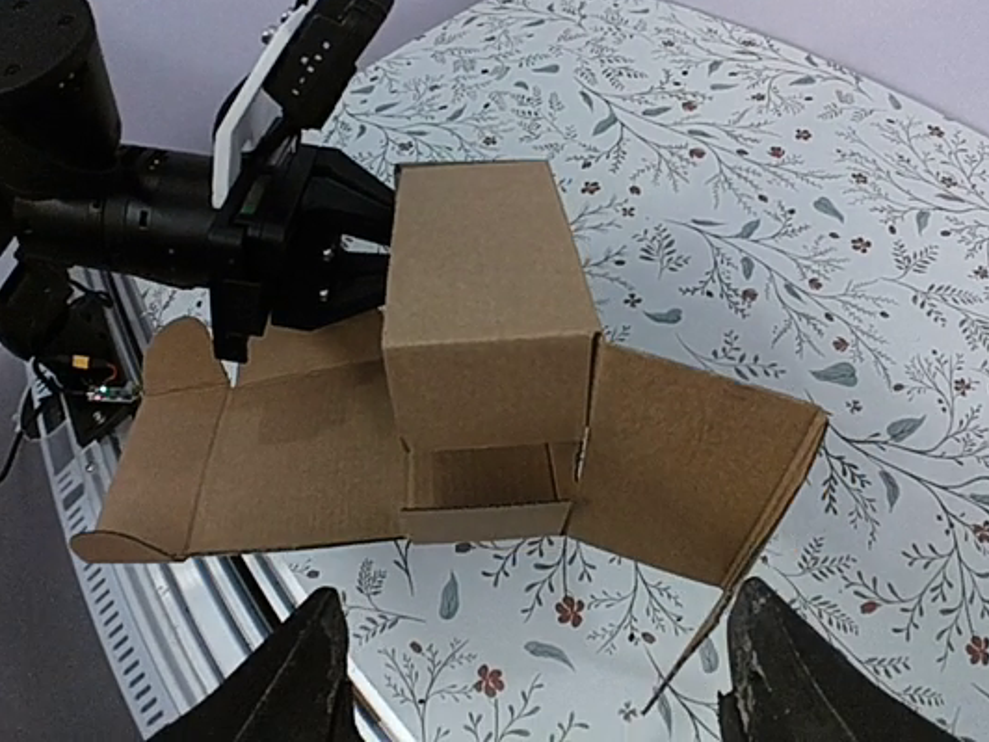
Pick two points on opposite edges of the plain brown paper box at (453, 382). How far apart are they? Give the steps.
Physical size ≈ 13.8 cm
Endpoints: (445, 540), (465, 165)
Size in the image = √((465 − 445)² + (540 − 165)²) = 376 px
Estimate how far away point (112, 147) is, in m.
0.202
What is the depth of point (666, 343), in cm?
43.9
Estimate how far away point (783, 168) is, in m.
0.527
